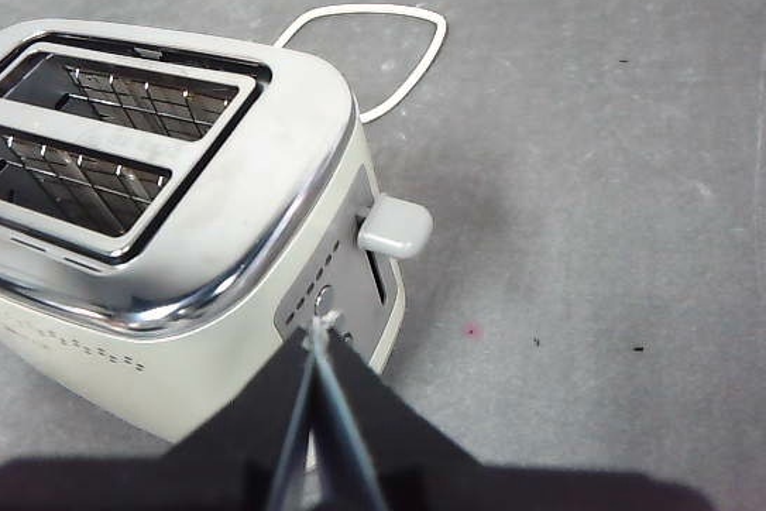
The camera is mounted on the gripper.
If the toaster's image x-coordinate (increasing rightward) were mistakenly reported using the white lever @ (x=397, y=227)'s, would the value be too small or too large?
Too large

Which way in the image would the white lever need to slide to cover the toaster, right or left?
Left

